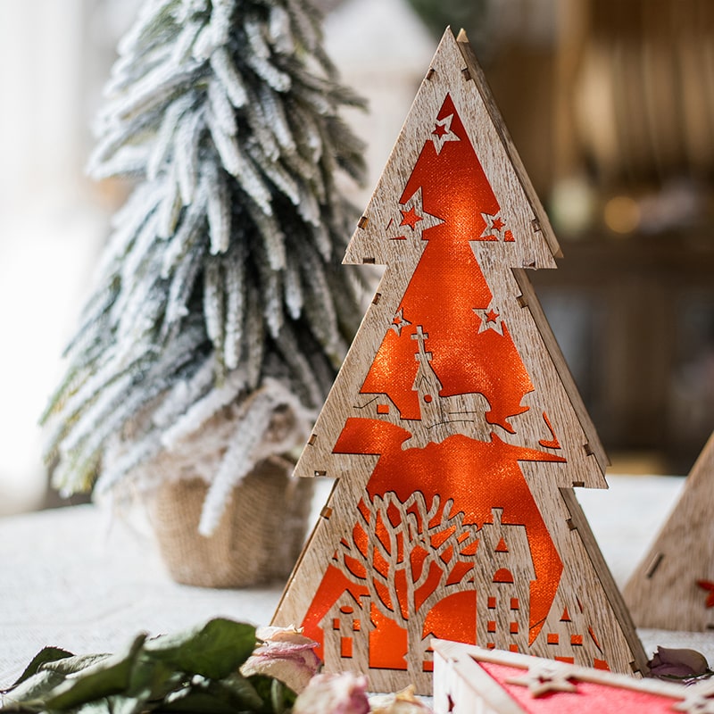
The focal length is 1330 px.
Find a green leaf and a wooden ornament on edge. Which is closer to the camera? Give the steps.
Green leaf: at (206, 648), depth ~ 52.0 cm
Wooden ornament on edge: at (456, 421), depth ~ 61.4 cm
Compare the depths: 52.0 < 61.4
Answer: green leaf
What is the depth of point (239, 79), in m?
0.71
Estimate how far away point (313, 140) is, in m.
0.72
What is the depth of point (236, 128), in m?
0.71
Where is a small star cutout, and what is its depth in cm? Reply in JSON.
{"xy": [544, 680], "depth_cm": 52.8}
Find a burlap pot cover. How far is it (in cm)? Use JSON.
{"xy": [238, 531], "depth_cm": 75.2}
